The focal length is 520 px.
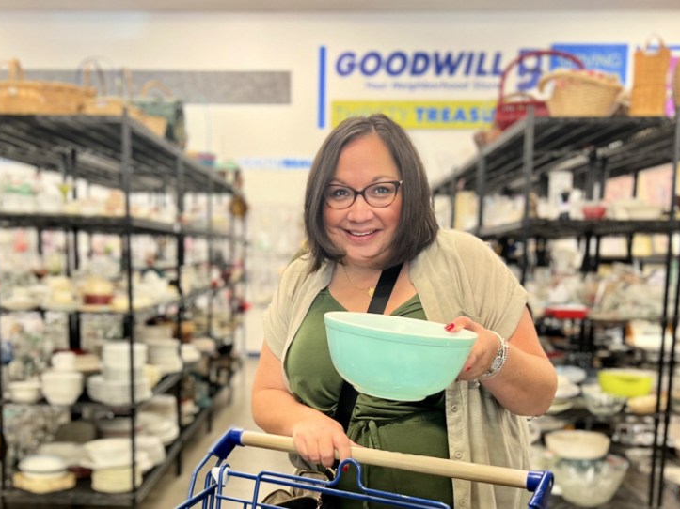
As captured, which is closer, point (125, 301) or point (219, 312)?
point (125, 301)

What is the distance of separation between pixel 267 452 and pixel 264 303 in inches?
201

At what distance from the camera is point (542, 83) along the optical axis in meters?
2.81

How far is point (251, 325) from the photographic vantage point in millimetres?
6677

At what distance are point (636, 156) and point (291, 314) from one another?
9.68ft

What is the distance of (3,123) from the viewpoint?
9.26ft

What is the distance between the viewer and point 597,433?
283 centimetres

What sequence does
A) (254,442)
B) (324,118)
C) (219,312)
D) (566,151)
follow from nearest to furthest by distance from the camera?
(254,442) → (566,151) → (219,312) → (324,118)

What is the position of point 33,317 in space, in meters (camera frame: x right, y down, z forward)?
(-2.33, 0.48, 4.14)

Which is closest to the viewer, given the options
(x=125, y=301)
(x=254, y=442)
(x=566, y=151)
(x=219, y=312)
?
(x=254, y=442)

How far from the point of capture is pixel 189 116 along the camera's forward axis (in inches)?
259

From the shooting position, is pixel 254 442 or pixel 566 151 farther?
pixel 566 151

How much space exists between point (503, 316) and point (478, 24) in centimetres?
600

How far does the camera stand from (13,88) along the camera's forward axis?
110 inches

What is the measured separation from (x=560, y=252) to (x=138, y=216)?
9.09ft

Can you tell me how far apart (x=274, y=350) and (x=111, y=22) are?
6.55 metres

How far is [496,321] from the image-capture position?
107 centimetres

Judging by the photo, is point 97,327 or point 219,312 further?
point 219,312

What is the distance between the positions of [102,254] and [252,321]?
74.1 inches

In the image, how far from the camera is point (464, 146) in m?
6.34

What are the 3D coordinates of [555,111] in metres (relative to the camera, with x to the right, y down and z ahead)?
(1.13, -0.76, 2.70)

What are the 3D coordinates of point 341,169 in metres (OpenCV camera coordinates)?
(0.00, -0.17, 1.07)

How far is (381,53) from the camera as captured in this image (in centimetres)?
631
